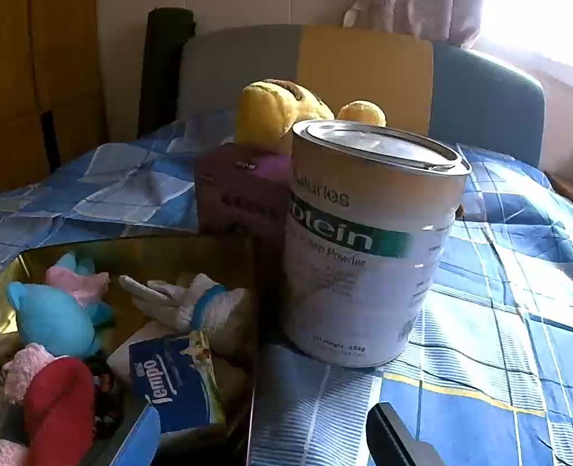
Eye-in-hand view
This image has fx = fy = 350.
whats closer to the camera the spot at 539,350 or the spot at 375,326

spot at 375,326

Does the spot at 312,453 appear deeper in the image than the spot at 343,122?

nope

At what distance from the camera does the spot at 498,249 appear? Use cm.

46.6

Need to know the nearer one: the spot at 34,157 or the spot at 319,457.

spot at 319,457

